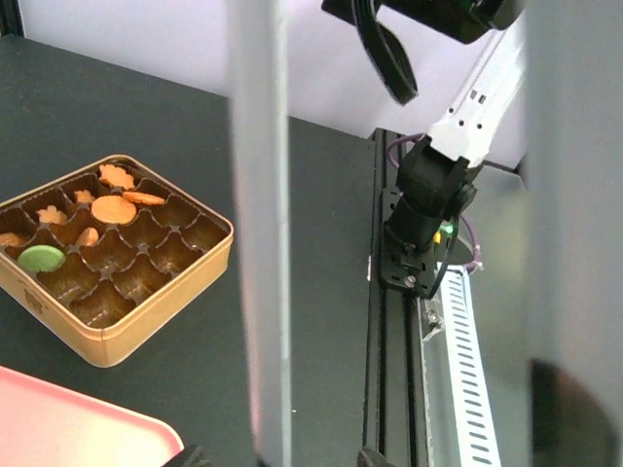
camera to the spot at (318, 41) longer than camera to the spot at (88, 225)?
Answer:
Yes
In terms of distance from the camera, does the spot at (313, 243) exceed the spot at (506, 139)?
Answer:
No
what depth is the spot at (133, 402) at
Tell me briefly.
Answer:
The depth is 33.6 cm.
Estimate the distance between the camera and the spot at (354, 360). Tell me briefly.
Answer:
Roughly 42.8 cm from the viewpoint.
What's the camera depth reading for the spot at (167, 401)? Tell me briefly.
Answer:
It's roughly 34.5 cm from the lens.
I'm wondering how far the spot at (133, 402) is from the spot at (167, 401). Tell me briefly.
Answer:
2.7 cm or so.
